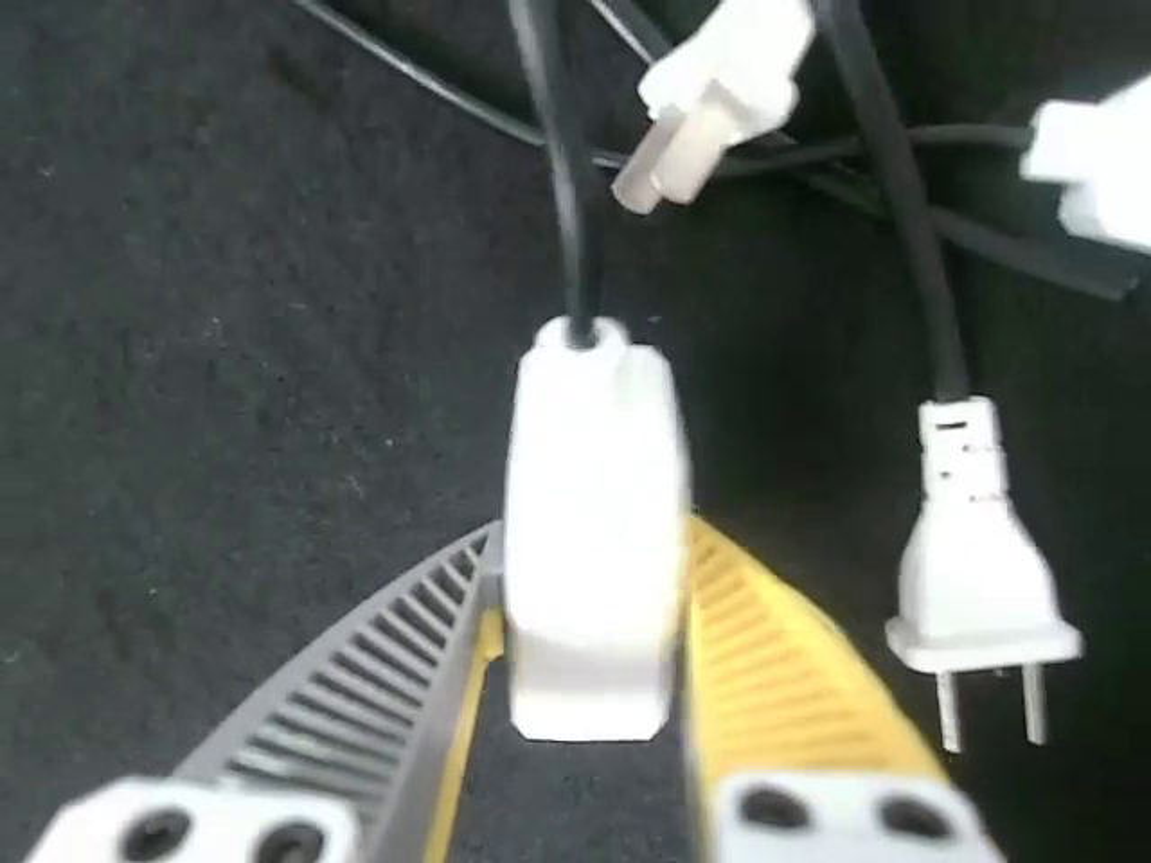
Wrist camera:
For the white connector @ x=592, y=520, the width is 0.022 m.
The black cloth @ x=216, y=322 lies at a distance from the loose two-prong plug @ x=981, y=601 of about 0.130 m.
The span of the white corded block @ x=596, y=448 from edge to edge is 0.022 m.
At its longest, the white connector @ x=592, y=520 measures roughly 0.057 m.
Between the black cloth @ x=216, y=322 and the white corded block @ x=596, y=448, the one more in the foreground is the white corded block.
